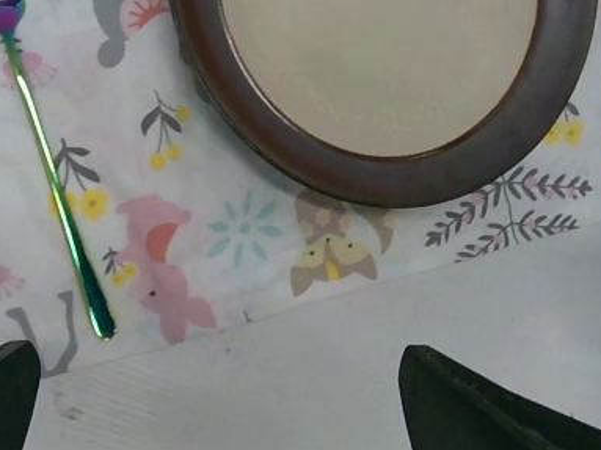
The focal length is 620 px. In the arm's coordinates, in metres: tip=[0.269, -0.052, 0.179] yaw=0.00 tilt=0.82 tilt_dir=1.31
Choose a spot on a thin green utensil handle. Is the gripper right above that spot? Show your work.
Thin green utensil handle: at (99, 314)
Spot straight below the gripper: (144, 287)
Error right in the picture ≈ -0.023 m
Error up in the picture ≈ -0.013 m
Picture right, in the arm's axes = (cos(yaw), sin(yaw)) = (cos(0.00), sin(0.00)) = (1.000, 0.000)
Picture up, in the arm's axes = (-sin(yaw), cos(yaw)) = (0.000, 1.000)
Move = error right · picture right + error up · picture up = -0.023 · (1.000, 0.000) + (-0.013) · (0.000, 1.000) = (-0.023, -0.013) m
New position = tip + move = (0.269, -0.052) + (-0.023, -0.013) = (0.246, -0.065) m
Length of the move = √((-0.023)² + (-0.013)²) = 0.026 m
Lined up (within 0.02 m)? 0.026 ≥ 0.02, so no
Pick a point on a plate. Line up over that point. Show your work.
Plate: at (393, 47)
Spot straight below the gripper: (144, 287)
Error right in the picture ≈ 0.131 m
Error up in the picture ≈ 0.124 m
Picture right, in the arm's axes = (cos(yaw), sin(yaw)) = (cos(0.00), sin(0.00)) = (1.000, 0.000)
Picture up, in the arm's axes = (-sin(yaw), cos(yaw)) = (0.000, 1.000)
Move = error right · picture right + error up · picture up = 0.131 · (1.000, 0.000) + 0.124 · (0.000, 1.000) = (0.131, 0.124) m
New position = tip + move = (0.269, -0.052) + (0.131, 0.124) = (0.400, 0.072) m
Length of the move = √(0.131² + 0.124²) = 0.180 m
Already lined up (within 0.02 m)? 0.180 ≥ 0.02, so no
